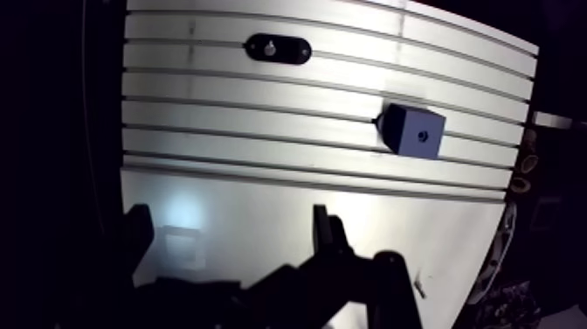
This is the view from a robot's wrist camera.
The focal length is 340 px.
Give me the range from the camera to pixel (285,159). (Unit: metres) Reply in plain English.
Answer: 0.579 m, roughly.
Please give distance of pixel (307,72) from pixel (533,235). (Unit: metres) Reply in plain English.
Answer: Around 2.256 m, point to point.
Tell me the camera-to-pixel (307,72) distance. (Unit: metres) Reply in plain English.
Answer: 0.528 m.
